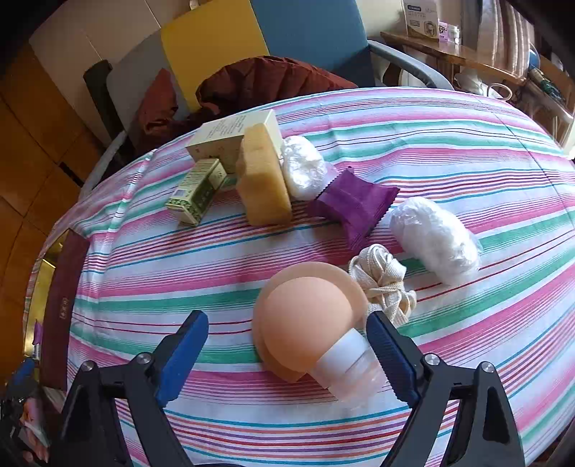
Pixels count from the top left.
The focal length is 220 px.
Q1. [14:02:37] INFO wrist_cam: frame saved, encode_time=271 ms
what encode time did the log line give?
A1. 271 ms

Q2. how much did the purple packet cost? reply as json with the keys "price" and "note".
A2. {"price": null, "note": "can't tell the price from the photo"}

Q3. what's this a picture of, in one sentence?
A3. it's a view from a gripper over a striped cloth with an assortment of small household items on it.

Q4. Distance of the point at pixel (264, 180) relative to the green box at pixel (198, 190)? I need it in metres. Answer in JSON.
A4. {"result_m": 0.093}

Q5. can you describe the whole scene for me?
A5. a bunch of small items, including little boxes, crumpled white tissues and a purple packet, are spread over a colorful striped cloth. two dark gripper fingers reach in from the bottom around a rounded tan-orange object. behind the cloth there's a chair with something dark reddish-brown draped on it, and more furniture further back.

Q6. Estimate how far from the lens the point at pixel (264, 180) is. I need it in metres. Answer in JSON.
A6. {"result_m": 0.146}

